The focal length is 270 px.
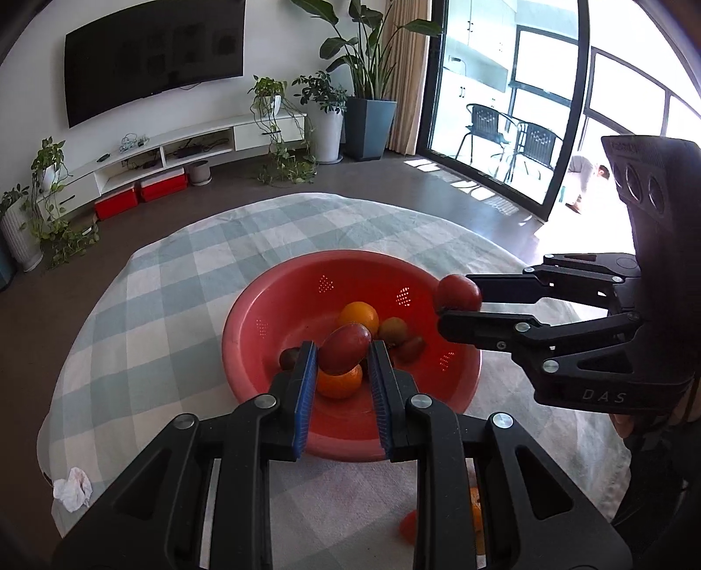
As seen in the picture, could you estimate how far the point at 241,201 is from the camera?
4.826 feet

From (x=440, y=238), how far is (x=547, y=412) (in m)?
0.302

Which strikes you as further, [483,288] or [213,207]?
[213,207]

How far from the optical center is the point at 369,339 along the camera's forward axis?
124 mm

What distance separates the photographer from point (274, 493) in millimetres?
147

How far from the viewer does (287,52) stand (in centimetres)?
147.8

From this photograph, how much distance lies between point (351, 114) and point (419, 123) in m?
0.736

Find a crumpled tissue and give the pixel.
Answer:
(72, 489)

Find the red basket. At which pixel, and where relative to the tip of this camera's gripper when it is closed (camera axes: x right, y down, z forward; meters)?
(272, 306), offset (-0.062, -0.012, 0.105)

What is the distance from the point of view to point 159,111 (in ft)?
4.271

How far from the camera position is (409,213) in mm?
467

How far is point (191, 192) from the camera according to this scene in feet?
5.169

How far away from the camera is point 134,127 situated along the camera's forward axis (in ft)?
4.096

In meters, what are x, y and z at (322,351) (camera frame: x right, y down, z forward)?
(-0.009, 0.032, 0.119)

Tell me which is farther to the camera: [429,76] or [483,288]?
[429,76]

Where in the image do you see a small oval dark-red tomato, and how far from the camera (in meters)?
[344,353], 0.116 meters

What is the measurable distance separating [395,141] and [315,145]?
2.952ft

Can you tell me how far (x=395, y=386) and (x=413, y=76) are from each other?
2.615 meters

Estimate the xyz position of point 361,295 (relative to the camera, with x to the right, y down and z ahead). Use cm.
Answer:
(2.0, 1.4, 27.4)

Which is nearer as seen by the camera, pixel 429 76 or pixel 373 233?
pixel 373 233
